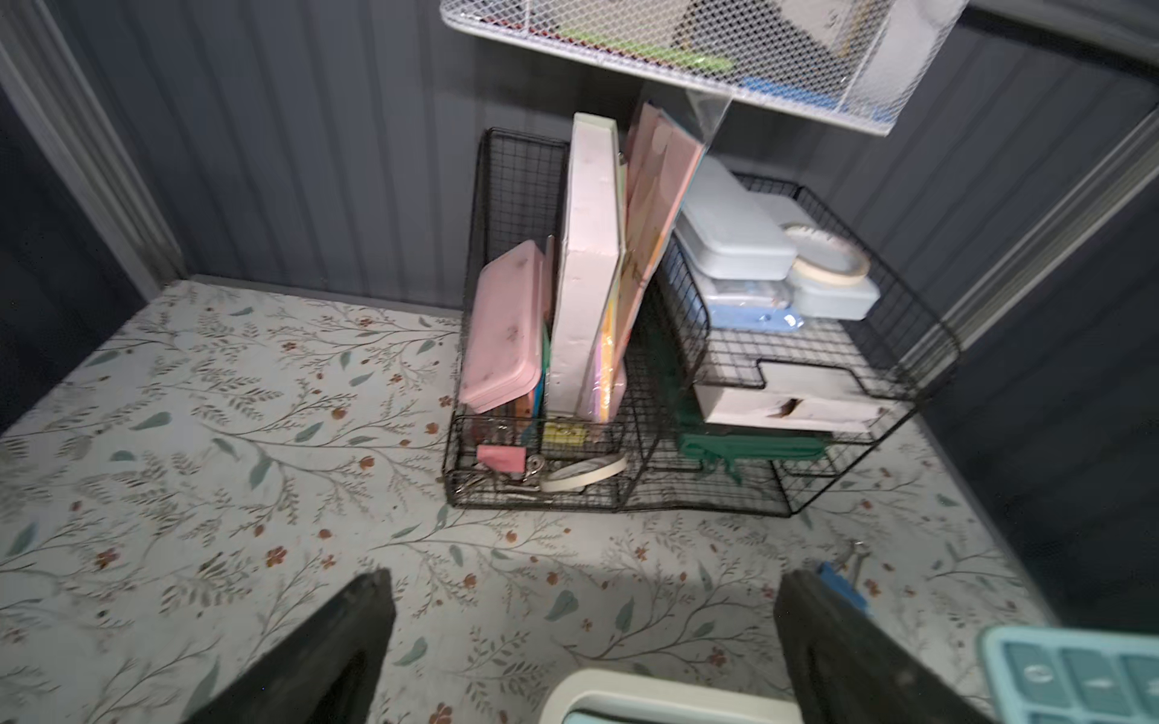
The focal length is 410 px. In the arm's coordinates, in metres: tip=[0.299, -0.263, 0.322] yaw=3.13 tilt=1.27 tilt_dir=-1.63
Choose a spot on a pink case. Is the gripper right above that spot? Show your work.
Pink case: pixel (504, 345)
Spot straight below the gripper: below the picture
Offset right in the picture ≈ -0.044 m
Offset up in the picture ≈ 0.266 m
Picture right, in the arm's axes = (cos(yaw), sin(yaw)) = (cos(3.13), sin(3.13)) = (-1.000, 0.012)
Picture up, in the arm's axes = (-sin(yaw), cos(yaw)) = (-0.012, -1.000)
Move = offset right · picture right + offset up · picture up = -0.044 · (-1.000, 0.012) + 0.266 · (-0.012, -1.000) = (0.041, -0.267) m
Target = tip + move = (0.299, -0.263) + (0.041, -0.267) = (0.340, -0.530) m
Distance to move = √(0.041² + (-0.267)²) = 0.270 m
Lined up (within 0.02 m)? 0.270 ≥ 0.02, so no
